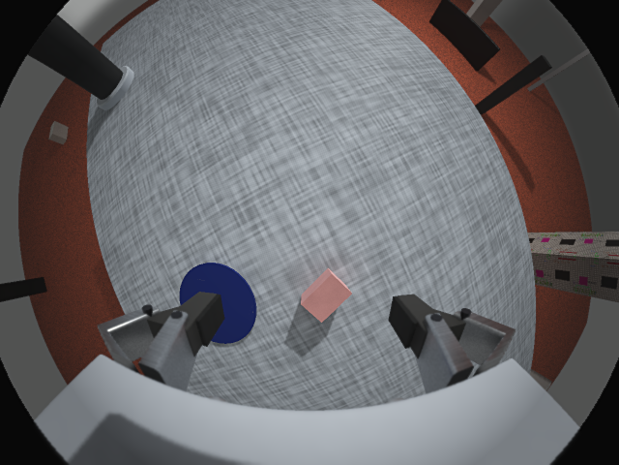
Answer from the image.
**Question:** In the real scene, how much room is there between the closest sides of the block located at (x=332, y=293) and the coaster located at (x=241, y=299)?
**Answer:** 48 mm

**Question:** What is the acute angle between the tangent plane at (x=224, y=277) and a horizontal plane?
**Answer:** 0°

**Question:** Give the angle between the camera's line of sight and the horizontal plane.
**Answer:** 89°

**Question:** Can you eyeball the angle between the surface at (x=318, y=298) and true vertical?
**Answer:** 90°

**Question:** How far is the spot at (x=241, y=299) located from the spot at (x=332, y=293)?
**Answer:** 94 mm

